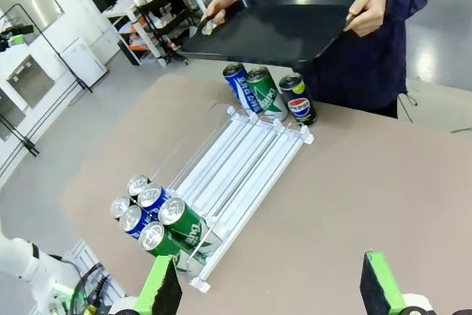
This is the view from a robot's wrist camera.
Prompt: Would the left-right distance between the green can seen at (190, 228) and the Pepsi can seen at (296, 95) start shrinking if the green can seen at (190, 228) rolled toward the right of the picture?
Response: yes

Prompt: Which direction, left or right as seen in the image, should the green can seen at (190, 228) be nudged to get it closer to the Pepsi can seen at (296, 95)?
Response: right

